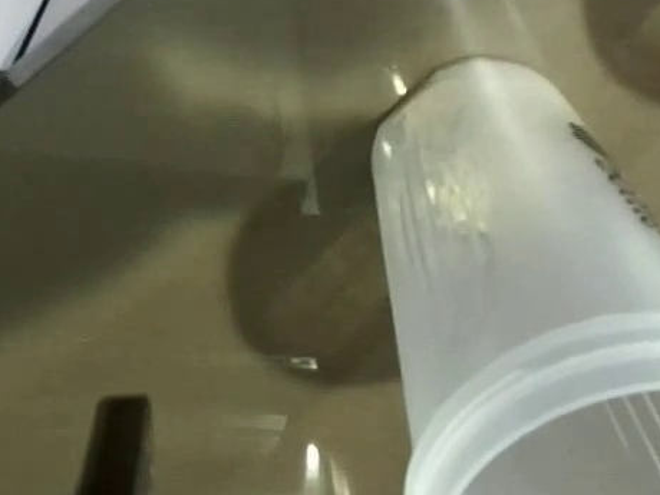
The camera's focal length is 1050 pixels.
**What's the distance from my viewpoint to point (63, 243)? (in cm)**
38 centimetres.

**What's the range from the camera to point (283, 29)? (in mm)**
352 millimetres.

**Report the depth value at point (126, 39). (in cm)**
35 centimetres.

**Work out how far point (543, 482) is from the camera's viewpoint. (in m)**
0.28 metres.

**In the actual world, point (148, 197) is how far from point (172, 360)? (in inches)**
3 inches.

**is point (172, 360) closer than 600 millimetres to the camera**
Yes.

